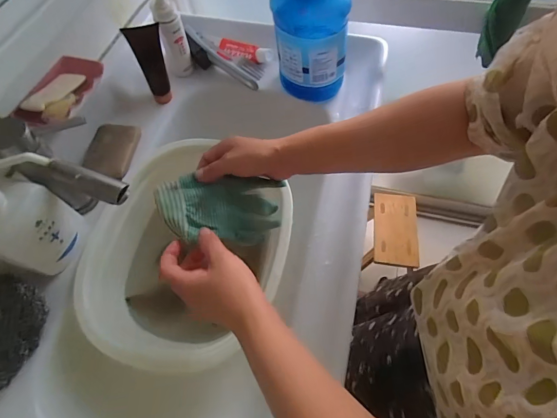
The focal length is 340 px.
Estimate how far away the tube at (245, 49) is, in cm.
64.1
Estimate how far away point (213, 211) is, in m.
0.38
